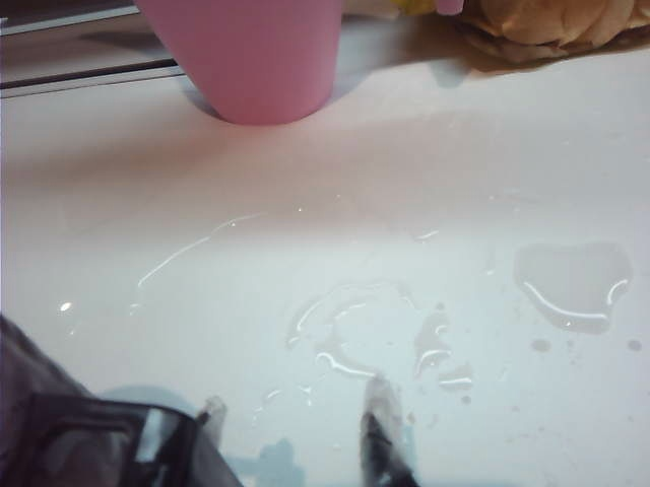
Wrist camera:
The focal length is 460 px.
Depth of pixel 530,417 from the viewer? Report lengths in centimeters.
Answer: Depth: 14.8 cm.
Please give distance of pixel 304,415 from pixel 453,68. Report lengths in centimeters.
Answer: About 24.5 cm apart.
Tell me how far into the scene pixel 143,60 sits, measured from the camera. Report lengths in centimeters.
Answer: Close to 41.0 cm.
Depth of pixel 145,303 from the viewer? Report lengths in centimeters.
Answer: Maybe 21.2 cm.
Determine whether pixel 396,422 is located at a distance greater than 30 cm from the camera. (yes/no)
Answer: no
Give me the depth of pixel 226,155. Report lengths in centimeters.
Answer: It's 28.4 cm away.
